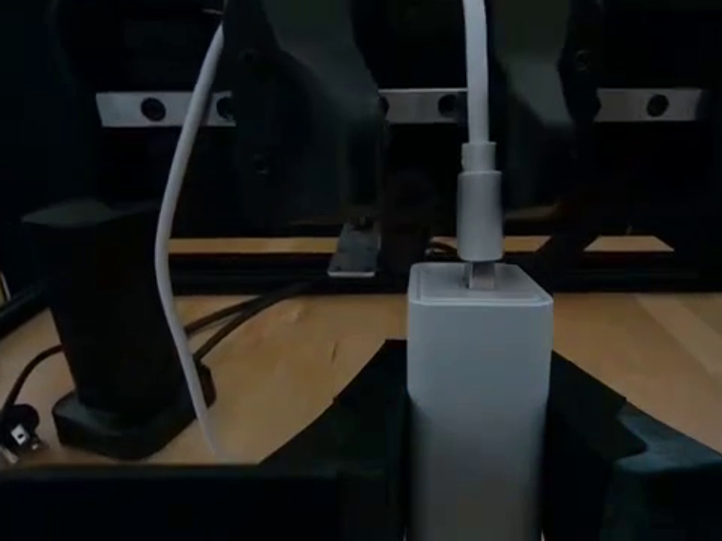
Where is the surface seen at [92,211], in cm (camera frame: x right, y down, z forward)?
(-14.9, -3.3, 28.9)

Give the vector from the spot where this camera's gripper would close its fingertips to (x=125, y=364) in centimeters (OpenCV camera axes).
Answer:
(-16.1, 3.6, 19.6)

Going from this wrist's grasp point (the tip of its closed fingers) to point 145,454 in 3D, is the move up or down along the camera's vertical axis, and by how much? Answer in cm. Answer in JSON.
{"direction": "down", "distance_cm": 9.2}

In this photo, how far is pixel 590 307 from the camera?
459 mm

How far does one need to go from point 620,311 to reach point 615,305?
0.012m

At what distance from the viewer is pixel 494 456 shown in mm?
78

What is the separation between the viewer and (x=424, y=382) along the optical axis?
0.256 ft

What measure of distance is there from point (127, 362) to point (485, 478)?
10.90 inches

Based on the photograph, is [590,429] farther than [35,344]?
No

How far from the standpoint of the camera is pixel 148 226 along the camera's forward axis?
0.290 m

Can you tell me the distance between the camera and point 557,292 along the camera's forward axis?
1.630 feet

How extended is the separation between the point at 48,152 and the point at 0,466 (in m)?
0.999

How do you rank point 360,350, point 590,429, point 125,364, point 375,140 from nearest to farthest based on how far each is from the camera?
point 590,429 < point 375,140 < point 125,364 < point 360,350

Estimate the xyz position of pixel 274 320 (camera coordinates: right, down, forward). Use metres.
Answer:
(-0.080, 0.047, 0.468)

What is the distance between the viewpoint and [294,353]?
41.4 cm

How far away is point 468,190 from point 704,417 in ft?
1.084

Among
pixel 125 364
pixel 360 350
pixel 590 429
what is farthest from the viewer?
pixel 360 350

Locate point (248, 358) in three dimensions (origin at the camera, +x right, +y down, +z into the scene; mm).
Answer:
(-91, 72, 410)

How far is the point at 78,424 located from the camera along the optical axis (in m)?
0.314

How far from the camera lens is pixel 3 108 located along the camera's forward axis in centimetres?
108.9

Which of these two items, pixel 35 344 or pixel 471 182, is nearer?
pixel 471 182

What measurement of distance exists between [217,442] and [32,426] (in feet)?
0.378

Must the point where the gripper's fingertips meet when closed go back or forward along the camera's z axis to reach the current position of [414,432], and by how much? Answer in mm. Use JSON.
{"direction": "back", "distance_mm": 28}

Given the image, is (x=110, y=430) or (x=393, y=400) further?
(x=110, y=430)

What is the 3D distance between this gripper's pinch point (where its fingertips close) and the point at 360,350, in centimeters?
30.8

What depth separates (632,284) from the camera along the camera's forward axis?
0.484 meters

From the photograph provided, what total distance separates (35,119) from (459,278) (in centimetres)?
125.9
